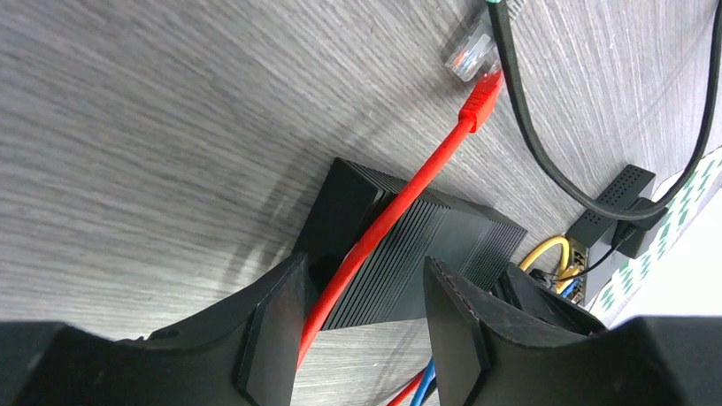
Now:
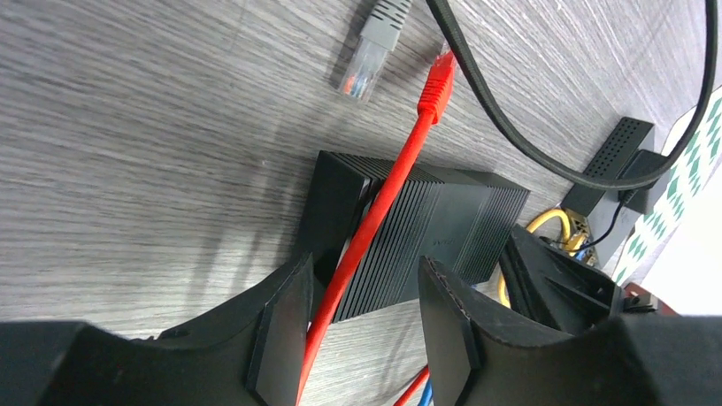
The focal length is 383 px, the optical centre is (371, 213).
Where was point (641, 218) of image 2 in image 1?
[619, 268]
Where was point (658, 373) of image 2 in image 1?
on the gripper
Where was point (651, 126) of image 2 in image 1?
[653, 175]
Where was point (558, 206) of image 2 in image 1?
[563, 235]
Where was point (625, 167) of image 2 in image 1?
[629, 206]
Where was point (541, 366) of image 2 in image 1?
on the gripper
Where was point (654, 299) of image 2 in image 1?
hidden
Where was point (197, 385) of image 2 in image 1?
on the gripper
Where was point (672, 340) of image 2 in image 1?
on the gripper
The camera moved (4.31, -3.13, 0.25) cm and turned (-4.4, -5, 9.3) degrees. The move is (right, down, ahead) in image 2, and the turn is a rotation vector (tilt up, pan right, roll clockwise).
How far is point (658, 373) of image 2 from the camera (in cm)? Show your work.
In image 1: it moves with the camera, so can't triangulate
Depth by eye ≈ 3.1 cm
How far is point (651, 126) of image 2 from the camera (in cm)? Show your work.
In image 1: (653, 175)
Lens distortion: small
With the camera's turn undone = (653, 175) rotated by (4.4, 5, -9.3) degrees = (700, 89)
Disparity in x = 700 - 651 = 49 px
Pixels from centre = 700 - 371 = 329 px
Depth = (focal length * move right - pixels from centre * move ahead) / disparity = (383 * 4.31 - 329 * 0.25) / 49 = (1650.73 - 82.25) / 49 = 1568.48 / 49 = 32.0 cm
